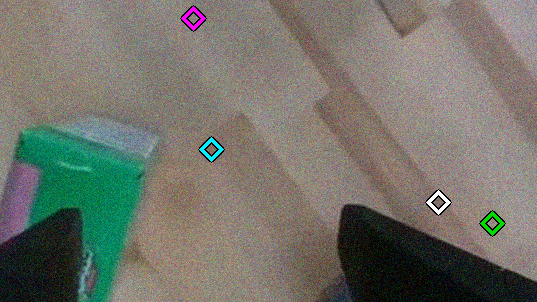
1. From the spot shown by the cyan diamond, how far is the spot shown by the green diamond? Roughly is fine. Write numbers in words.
fifteen centimetres
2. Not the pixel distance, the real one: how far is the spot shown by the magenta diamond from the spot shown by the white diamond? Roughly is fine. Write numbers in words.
sixteen centimetres
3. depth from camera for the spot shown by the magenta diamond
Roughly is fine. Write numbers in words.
twenty-seven centimetres
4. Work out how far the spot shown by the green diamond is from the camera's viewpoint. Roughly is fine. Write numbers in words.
thirty centimetres
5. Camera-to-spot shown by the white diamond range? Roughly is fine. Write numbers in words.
thirty centimetres
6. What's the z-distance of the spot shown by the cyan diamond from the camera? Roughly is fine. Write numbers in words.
twenty-eight centimetres
